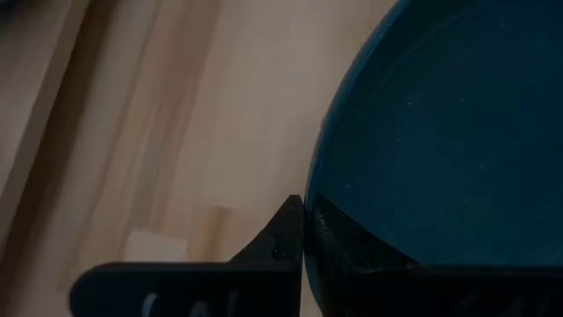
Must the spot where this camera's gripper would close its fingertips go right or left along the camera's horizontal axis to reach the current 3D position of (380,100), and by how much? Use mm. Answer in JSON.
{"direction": "right", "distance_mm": 28}

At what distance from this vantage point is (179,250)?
17.7cm

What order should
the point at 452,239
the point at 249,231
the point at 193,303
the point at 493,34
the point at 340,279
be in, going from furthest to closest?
1. the point at 249,231
2. the point at 452,239
3. the point at 493,34
4. the point at 340,279
5. the point at 193,303

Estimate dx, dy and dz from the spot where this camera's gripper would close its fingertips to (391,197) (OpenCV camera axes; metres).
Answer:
(0.038, -0.003, 0.017)

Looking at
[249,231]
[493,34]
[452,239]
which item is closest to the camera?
[493,34]

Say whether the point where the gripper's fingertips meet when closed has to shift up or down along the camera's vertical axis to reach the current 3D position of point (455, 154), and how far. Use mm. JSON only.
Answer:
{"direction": "up", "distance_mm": 22}

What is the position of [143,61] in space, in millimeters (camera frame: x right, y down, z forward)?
(-100, -72, 202)

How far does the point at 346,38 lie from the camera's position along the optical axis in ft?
0.647

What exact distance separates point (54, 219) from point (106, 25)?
0.469 feet

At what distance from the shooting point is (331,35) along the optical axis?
198mm

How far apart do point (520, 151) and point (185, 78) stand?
0.205 meters

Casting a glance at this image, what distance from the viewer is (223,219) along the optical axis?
179mm

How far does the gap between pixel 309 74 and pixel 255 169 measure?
0.074 metres

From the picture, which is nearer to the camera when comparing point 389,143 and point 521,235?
point 389,143

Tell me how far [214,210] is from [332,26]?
0.488 ft

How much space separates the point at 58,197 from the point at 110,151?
0.045 metres

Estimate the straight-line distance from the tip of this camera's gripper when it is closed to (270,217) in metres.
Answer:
0.072

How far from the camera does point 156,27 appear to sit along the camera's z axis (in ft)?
0.678

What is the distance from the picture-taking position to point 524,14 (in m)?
0.114

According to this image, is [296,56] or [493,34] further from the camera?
[296,56]

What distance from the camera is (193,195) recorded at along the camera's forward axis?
18.3 cm

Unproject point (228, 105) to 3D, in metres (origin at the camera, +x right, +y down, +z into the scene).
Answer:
(-0.038, -0.038, 0.193)

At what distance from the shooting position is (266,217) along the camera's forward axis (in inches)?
7.00

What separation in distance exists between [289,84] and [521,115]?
0.422ft

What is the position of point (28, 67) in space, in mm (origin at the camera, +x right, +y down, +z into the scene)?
(-143, -53, 158)

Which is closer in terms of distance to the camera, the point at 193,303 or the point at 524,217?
the point at 193,303

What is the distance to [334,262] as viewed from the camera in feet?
0.232
